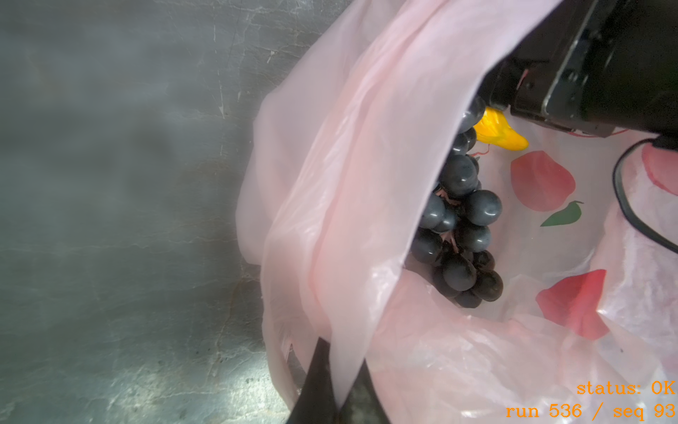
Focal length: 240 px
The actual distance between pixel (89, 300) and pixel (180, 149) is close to 71 millimeters.
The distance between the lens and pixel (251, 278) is 123 millimeters.
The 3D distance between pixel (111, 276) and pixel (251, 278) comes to 58 millimeters.
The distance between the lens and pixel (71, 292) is 98 millimeters.
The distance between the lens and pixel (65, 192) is 101 millimeters.
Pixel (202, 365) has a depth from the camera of 111 millimeters.
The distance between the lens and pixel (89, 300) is 99 millimeters.
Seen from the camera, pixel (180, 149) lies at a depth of 119 millimeters.
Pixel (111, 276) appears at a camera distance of 103 millimeters.
